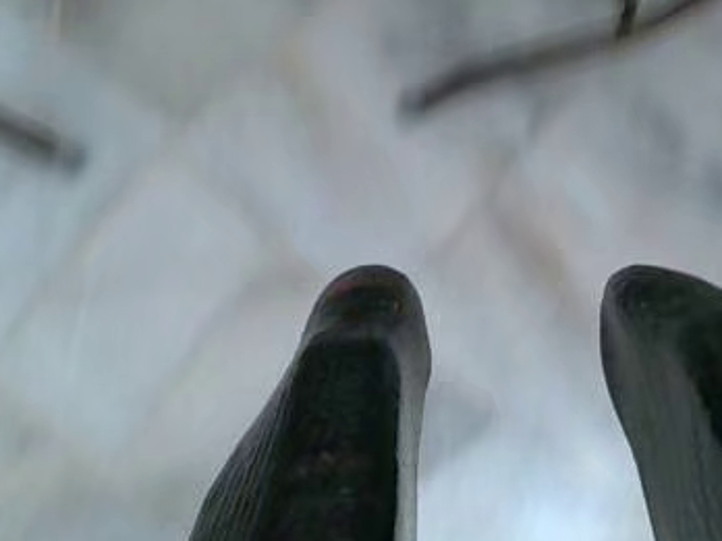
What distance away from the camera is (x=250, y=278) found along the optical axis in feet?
2.646

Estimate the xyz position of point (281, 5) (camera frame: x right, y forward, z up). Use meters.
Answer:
(-0.084, 0.895, 0.283)

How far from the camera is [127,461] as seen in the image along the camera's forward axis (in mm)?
734

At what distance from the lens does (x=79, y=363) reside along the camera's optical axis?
2.536 ft

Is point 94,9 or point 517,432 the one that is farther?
point 94,9

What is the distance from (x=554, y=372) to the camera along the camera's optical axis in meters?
0.763

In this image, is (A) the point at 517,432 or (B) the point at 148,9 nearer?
(A) the point at 517,432

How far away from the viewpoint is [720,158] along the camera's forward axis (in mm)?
843

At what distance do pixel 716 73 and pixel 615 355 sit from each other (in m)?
0.883

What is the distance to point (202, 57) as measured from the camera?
2.882 ft

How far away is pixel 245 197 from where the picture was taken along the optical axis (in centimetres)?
83.5

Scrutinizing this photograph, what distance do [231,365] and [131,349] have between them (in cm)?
9.2

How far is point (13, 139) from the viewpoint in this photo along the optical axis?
82.2 centimetres

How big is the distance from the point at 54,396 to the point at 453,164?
0.428 metres

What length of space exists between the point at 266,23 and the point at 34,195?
292 millimetres

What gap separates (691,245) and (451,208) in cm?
24.3

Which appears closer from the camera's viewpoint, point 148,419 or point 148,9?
point 148,419

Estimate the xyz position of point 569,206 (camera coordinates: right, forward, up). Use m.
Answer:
(0.209, 0.826, 0.064)

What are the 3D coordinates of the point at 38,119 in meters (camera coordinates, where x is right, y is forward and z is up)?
(-0.322, 0.863, 0.152)

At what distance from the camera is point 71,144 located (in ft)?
2.805

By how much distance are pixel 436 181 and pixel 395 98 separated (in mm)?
101
